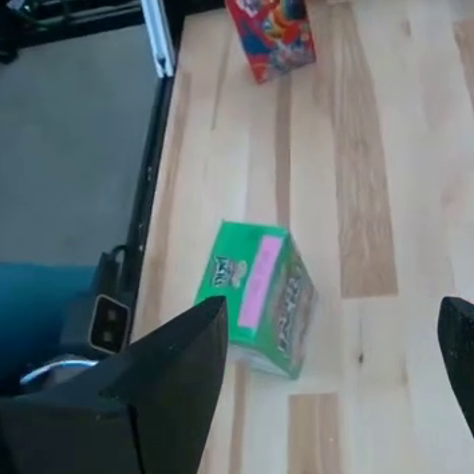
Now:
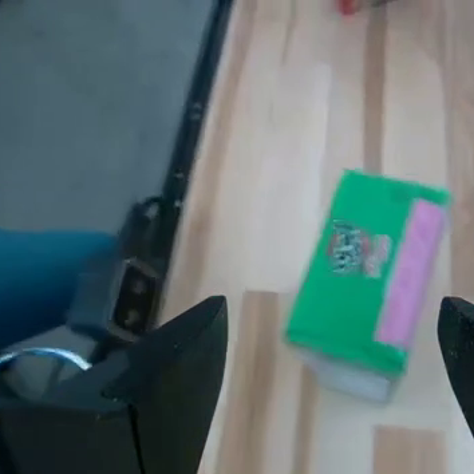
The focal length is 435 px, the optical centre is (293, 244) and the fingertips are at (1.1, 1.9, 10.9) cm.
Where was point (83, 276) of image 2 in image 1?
[68, 310]
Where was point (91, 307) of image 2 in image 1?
[75, 332]
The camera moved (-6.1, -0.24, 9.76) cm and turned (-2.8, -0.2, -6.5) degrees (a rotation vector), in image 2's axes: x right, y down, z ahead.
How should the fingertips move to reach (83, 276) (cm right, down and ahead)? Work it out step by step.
Same point in image 1: (68, 310)
Lens distortion: small, but the parallax is too slight for a reliable depth
Estimated depth ≈ 25.1 cm
Right of the camera = (x − centre x) × depth ÷ focal length = (83 − 293) × 25.1 ÷ 435 = -12.1 cm
Down from the camera = (y − centre y) × depth ÷ focal length = (276 − 244) × 25.1 ÷ 435 = 1.8 cm
From the fingertips = (right, down, depth) − fingertips = (-12.1, 1.8, 25.1) − (1.1, 1.9, 10.9) = (-13.2, -0.1, 14.2) cm
Would the fingertips close on that exact spot? no
